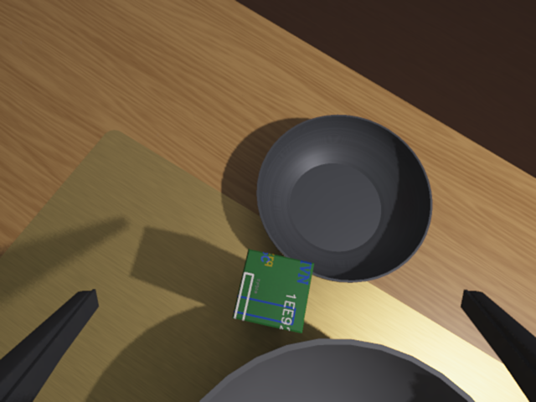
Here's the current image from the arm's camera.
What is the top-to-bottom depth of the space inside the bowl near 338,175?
1.3 inches
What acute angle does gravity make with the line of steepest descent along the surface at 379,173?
55 deg
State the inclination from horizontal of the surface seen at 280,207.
34 deg
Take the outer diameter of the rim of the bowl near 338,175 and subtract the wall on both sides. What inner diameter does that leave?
4.9 inches
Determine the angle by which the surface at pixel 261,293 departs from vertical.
90 deg
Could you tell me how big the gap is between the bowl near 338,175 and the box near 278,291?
0.2 inches
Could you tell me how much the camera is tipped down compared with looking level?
73 deg
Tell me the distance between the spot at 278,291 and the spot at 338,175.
5.9 inches
